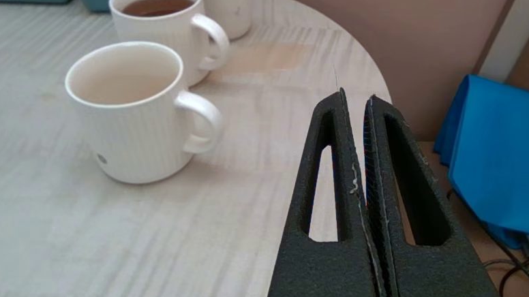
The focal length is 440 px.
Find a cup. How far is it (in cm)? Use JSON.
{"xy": [134, 114], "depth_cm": 31.7}
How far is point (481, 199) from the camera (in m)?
0.66
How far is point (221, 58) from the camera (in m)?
0.45
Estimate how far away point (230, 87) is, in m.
0.48
